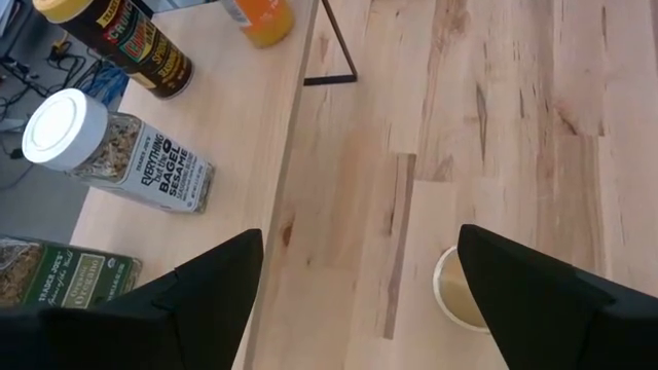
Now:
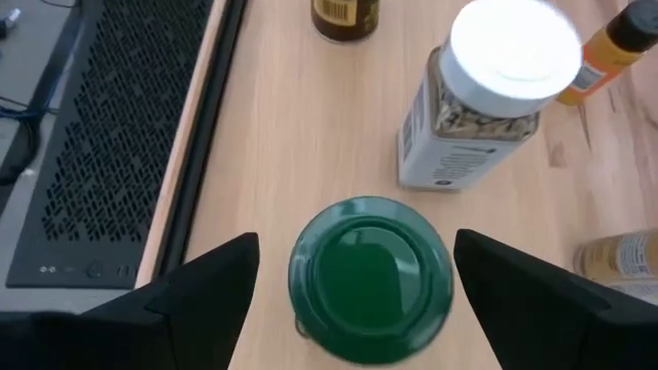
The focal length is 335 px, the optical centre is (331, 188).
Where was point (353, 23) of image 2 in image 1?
[154, 85]
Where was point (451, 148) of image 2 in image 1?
[98, 188]
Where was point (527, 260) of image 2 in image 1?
on the gripper
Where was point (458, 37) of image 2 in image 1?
[27, 126]
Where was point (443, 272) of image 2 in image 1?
moved
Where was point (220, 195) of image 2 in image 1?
hidden
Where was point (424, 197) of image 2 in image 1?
[177, 218]
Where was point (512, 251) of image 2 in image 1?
on the gripper
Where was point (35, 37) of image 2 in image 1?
hidden
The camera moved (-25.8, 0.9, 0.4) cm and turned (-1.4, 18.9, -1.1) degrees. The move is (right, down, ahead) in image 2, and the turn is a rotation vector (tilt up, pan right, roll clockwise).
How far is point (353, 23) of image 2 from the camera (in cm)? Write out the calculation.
Same point in image 1: (154, 85)
Lens distortion: small
Without the rotation = (154, 85) rotated by (1.4, -18.9, 1.1) degrees = (-25, 39)
Disparity in x = -25 - 353 = -378 px
Pixels from centre = -25 - 331 = -356 px
Depth = (focal length * move right - pixels from centre * move ahead) / disparity = (335 * (-25.8) - (-356) * 0.4) / (-378) = (-8643 - (-142.4)) / (-378) = -8500.6 / (-378) = 22.5 cm
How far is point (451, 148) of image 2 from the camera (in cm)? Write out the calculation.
Same point in image 1: (98, 188)
Lens distortion: small
Without the rotation = (98, 188) rotated by (1.4, -18.9, 1.1) degrees = (-125, 171)
Disparity in x = -125 - 451 = -576 px
Pixels from centre = -125 - 331 = -456 px
Depth = (focal length * move right - pixels from centre * move ahead) / disparity = (335 * (-25.8) - (-456) * 0.4) / (-576) = (-8643 - (-182.4)) / (-576) = -8460.6 / (-576) = 14.7 cm
